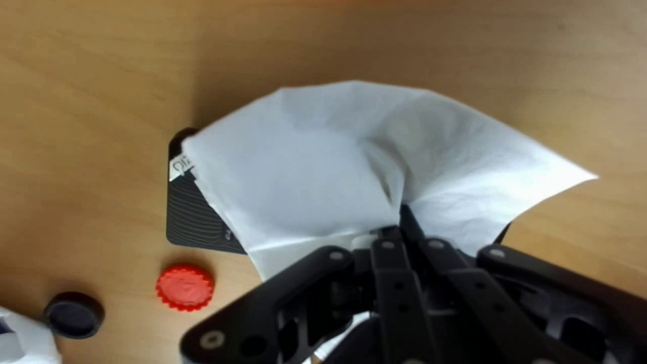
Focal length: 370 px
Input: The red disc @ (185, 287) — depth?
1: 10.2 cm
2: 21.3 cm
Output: 2
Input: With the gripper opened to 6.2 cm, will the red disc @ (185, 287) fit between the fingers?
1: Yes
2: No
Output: 1
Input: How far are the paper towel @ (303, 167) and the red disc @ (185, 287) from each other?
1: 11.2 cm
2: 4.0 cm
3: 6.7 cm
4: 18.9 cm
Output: 1
